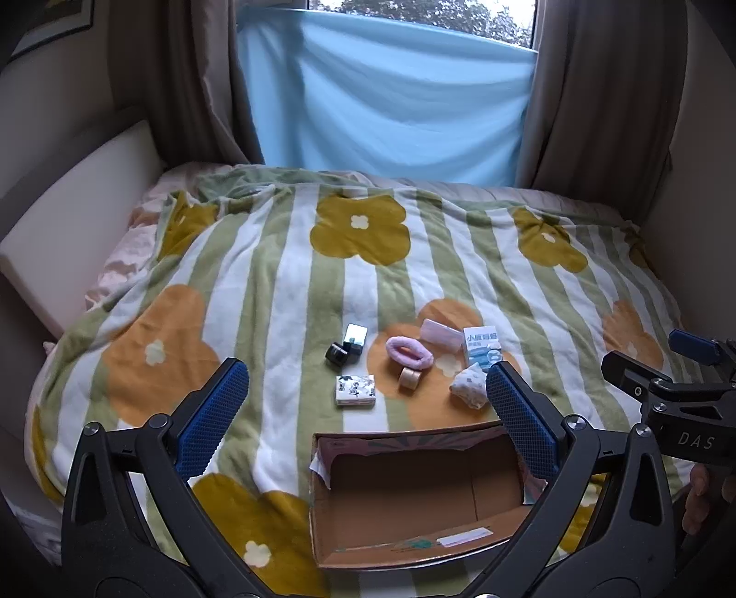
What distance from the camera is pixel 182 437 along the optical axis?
63 millimetres

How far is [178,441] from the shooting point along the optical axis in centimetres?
6.2

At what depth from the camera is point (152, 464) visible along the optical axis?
0.051 m

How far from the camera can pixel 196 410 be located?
0.075m

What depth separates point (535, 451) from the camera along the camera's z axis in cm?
7.0

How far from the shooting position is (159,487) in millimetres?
45

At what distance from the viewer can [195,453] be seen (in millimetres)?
67
